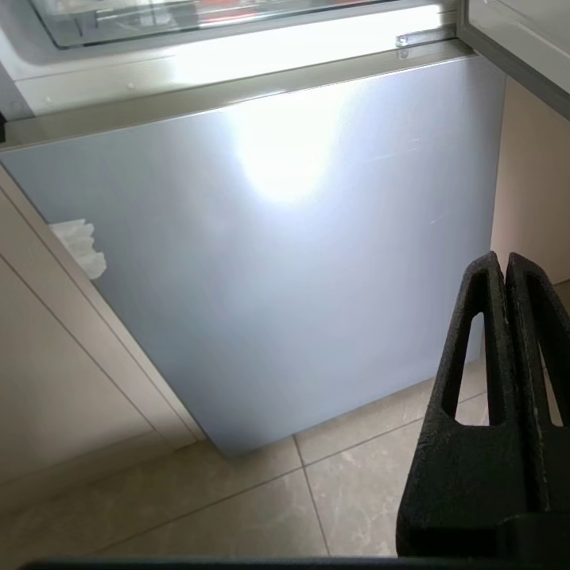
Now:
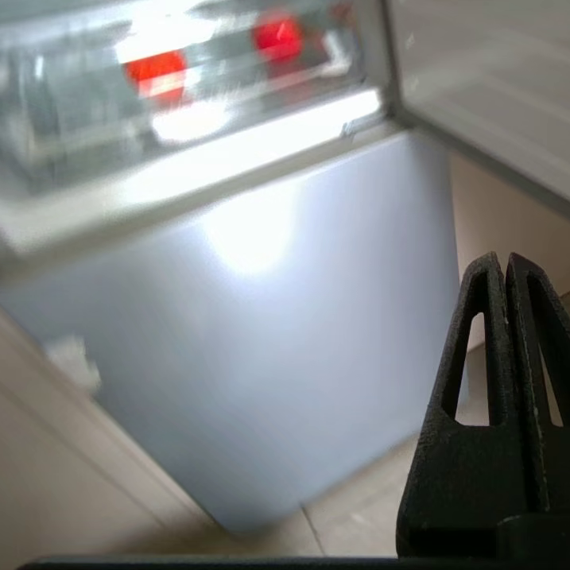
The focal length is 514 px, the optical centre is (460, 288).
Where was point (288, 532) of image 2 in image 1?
[276, 458]
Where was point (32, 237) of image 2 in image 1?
[48, 95]
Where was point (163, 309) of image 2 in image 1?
[179, 204]
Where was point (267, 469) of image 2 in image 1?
[264, 392]
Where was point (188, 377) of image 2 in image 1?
[197, 282]
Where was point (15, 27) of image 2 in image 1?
out of view
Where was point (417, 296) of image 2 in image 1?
[445, 241]
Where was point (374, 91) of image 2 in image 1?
[437, 5]
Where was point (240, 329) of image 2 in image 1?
[257, 241]
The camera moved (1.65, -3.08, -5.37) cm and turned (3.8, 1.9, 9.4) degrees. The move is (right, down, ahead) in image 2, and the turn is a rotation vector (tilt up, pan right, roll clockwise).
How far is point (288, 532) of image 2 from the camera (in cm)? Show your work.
Match in image 1: (276, 458)
Lens distortion: small
Without the rotation = (276, 458) rotated by (-3.8, -1.9, -9.4) degrees = (286, 530)
Parallax in x = 286 - 288 = -2 px, too small to triangulate
Depth ~ 112.3 cm
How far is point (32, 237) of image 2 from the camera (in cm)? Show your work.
Match in image 1: (48, 95)
Lens distortion: too large to triangulate
Depth ~ 61.2 cm
